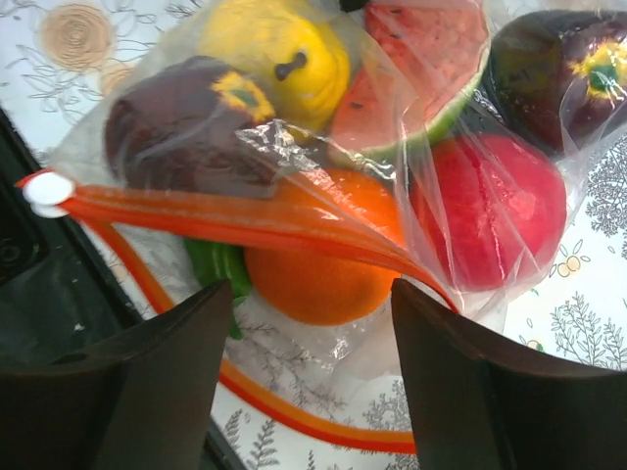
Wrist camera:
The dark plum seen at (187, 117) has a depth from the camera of 130 millimeters.
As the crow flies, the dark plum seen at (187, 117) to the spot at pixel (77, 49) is 141 millimeters.
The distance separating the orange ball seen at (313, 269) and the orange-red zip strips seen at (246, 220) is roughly 41 millimeters.
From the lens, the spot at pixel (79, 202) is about 137 millimeters away.
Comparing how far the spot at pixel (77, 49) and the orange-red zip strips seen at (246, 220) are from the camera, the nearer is the orange-red zip strips seen at (246, 220).
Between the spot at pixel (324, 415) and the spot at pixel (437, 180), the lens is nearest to the spot at pixel (437, 180).
